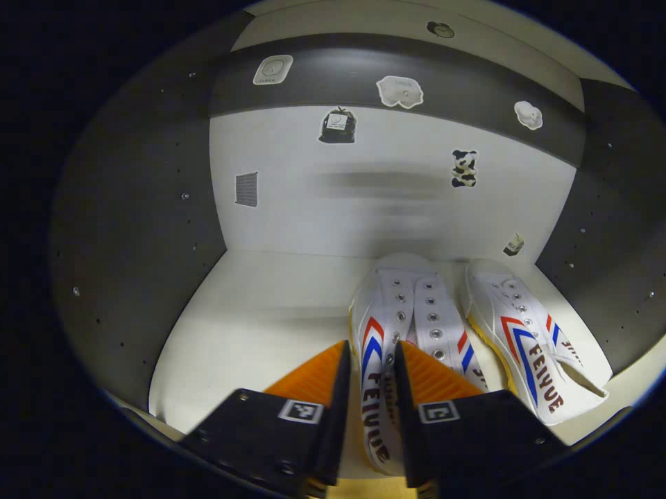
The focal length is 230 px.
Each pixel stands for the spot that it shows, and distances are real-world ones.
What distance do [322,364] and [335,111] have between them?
236 mm

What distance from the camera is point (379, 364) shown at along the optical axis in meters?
0.116

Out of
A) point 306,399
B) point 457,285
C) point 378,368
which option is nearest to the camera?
point 306,399

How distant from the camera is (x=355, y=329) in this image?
0.147 metres

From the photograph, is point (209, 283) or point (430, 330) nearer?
point (430, 330)

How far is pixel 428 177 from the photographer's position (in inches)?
8.39

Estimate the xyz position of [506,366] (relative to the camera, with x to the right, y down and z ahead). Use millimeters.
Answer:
(129, 107, 109)

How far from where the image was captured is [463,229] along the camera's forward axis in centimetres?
24.7

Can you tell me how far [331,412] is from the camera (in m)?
0.063

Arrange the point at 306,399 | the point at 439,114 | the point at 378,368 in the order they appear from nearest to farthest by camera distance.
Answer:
1. the point at 306,399
2. the point at 378,368
3. the point at 439,114

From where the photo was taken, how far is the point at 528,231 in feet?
0.765

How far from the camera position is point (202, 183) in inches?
8.37

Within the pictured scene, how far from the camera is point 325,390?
80 mm

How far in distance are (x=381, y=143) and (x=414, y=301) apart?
0.174 metres

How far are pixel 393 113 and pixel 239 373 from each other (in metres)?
0.297

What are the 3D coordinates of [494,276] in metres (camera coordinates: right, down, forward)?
(0.168, 0.032, 0.186)

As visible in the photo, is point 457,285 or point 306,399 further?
point 457,285

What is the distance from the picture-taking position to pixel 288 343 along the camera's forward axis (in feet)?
0.557

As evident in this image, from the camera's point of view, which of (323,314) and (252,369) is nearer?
(252,369)

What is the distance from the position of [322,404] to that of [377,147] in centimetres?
23.3

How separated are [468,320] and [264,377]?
0.190 m

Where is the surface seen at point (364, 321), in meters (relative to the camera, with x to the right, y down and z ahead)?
(0.021, 0.057, 0.146)

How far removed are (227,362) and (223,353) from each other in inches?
0.46
